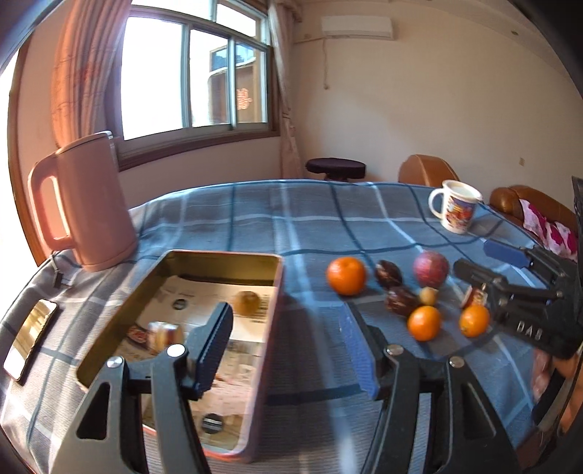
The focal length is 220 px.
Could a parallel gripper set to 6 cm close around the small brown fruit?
Yes.
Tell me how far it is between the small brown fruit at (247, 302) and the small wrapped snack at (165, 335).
9.0 cm.
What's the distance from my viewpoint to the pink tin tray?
15.3 cm.
